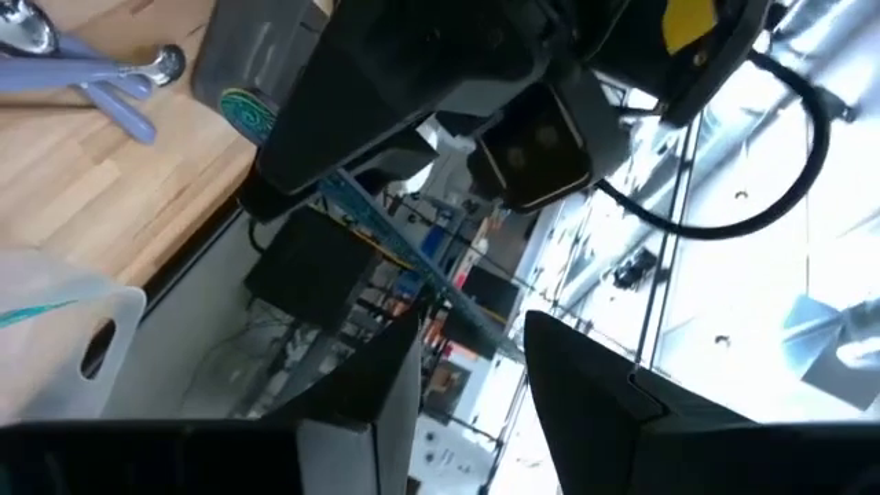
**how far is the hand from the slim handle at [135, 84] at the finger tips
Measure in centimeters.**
36.5 cm

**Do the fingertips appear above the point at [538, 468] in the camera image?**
yes

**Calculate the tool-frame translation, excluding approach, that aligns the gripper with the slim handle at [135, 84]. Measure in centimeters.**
left: 24.4 cm and up: 5.5 cm

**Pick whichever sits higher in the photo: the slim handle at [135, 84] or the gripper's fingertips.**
the slim handle at [135, 84]

